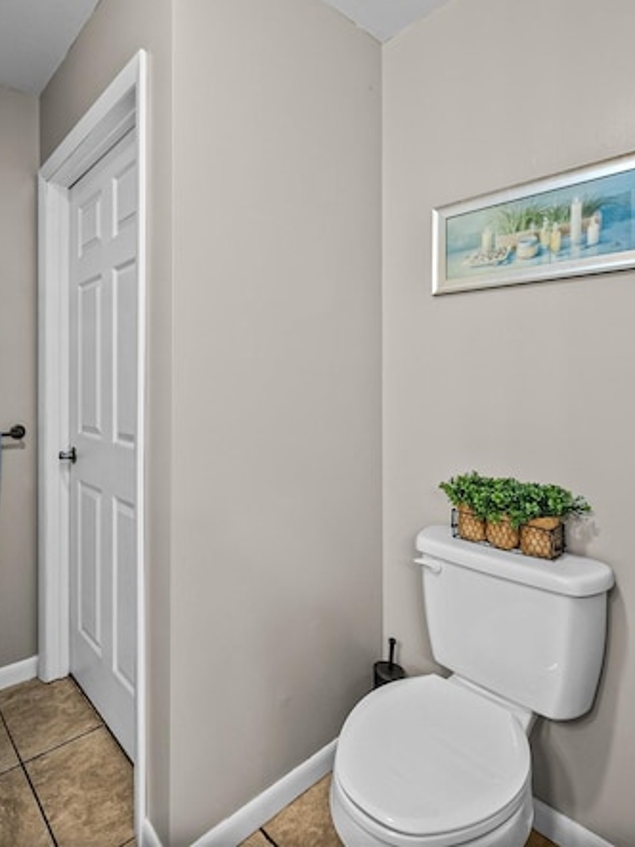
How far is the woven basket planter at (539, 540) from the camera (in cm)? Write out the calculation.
Endpoints: (519, 538), (565, 538)
Real span ≈ 11.2 cm
Span in the image = 565 - 519 = 46 px
Focal length ≈ 520 px
Depth = focal length × real span / span in the image = 520 × 11.2 / 46 = 126.6 cm
